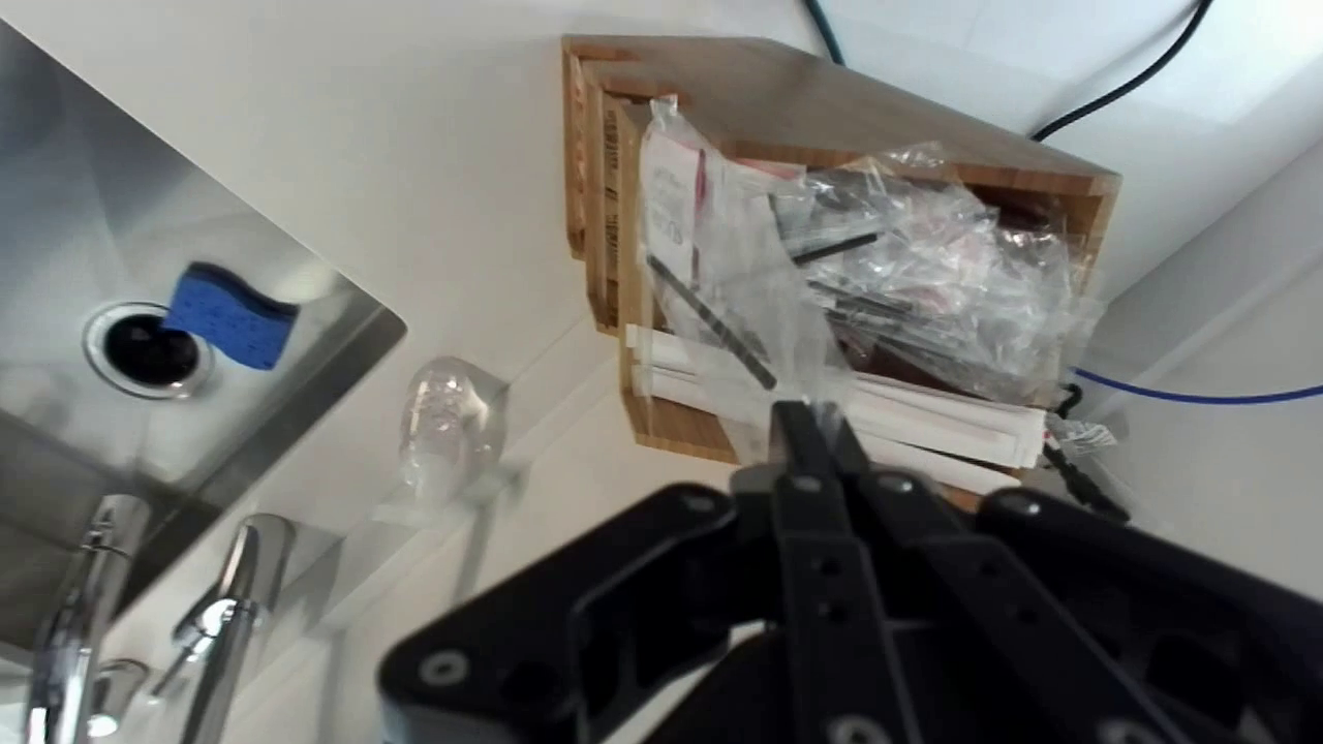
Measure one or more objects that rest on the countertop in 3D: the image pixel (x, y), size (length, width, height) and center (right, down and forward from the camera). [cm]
wooden box: [750, 98], [18.7, 16.8, 41.4], [4.0, -9.8, 49.3] cm

